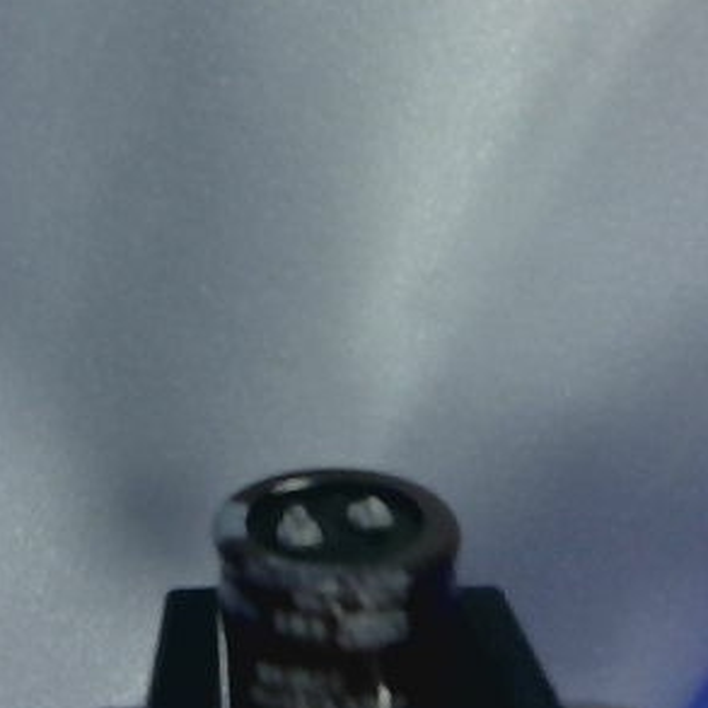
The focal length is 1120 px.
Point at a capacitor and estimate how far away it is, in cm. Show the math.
Location: (337, 556)
Opposite edges: (225, 645), (450, 645)
Size in pixels = 450 - 225 = 225 px
Real size ≈ 2.7 cm
Depth = focal length · real size / size in pixels = 1120 · 2.7 / 225 = 13.4 cm
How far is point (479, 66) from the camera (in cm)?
18.5
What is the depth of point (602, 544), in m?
0.21
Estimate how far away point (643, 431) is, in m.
0.21
